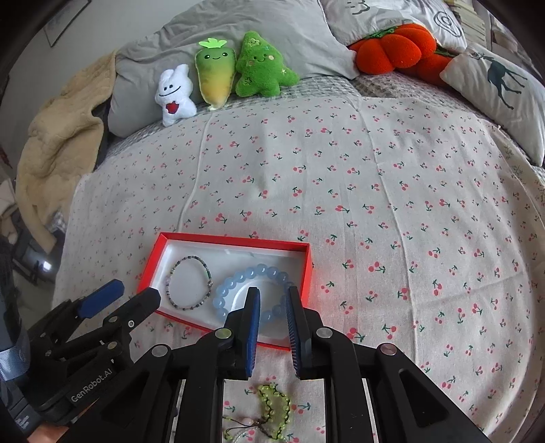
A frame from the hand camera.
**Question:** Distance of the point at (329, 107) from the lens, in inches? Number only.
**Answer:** 12.7

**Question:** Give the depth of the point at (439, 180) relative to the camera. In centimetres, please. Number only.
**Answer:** 23.8

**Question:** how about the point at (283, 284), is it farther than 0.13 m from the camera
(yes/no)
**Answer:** Yes

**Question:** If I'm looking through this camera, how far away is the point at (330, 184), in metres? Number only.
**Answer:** 0.276

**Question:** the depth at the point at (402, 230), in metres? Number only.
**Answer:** 0.217

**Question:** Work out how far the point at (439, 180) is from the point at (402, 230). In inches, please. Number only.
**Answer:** 5.1

